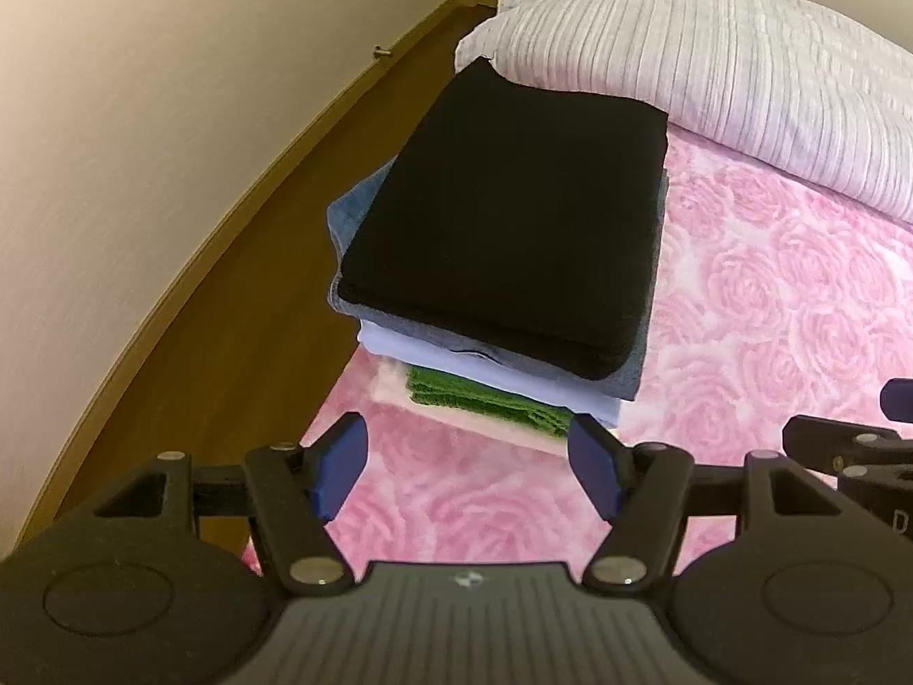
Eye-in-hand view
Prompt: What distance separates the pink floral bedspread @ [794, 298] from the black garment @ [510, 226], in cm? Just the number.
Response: 42

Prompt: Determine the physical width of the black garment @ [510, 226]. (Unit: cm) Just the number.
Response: 20

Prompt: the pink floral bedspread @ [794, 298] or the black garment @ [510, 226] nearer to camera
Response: black garment

